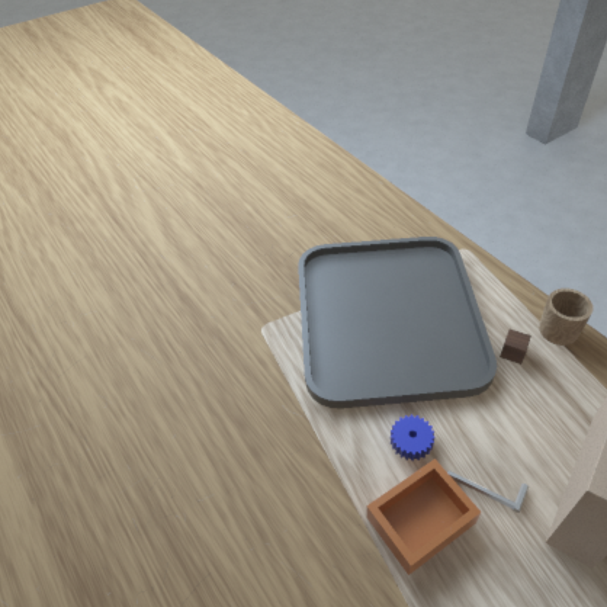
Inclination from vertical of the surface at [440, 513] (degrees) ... 90
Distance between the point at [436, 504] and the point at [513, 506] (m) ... 0.07
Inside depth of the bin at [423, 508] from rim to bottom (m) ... 0.02
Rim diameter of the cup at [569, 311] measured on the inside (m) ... 0.04
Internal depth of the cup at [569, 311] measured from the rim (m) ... 0.04
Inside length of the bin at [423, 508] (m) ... 0.06
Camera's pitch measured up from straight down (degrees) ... 43
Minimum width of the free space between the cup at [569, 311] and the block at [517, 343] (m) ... 0.03
